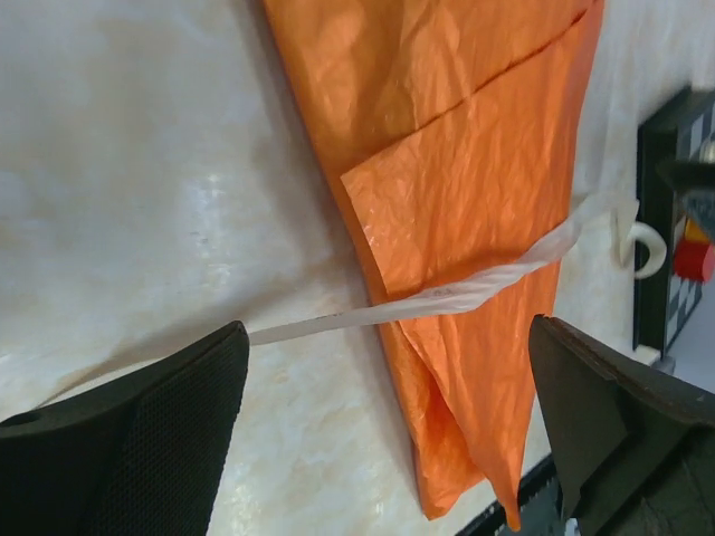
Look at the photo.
Please identify which of the spot at pixel (51, 22) and the spot at pixel (656, 360) is nearest the camera. spot at pixel (51, 22)
Please identify which of the spot at pixel (120, 491) and the spot at pixel (133, 34) is nearest the camera. spot at pixel (120, 491)
Please identify which of the spot at pixel (693, 207) and the spot at pixel (385, 179) is nearest the camera. spot at pixel (385, 179)
Find the depth of the spot at pixel (708, 222). I need it in cm. No need to be exact. Digits only. 30
Let me check the distance from the spot at pixel (120, 491) to the spot at pixel (51, 22). I need it in cm. No need to be exact. Digits only. 15
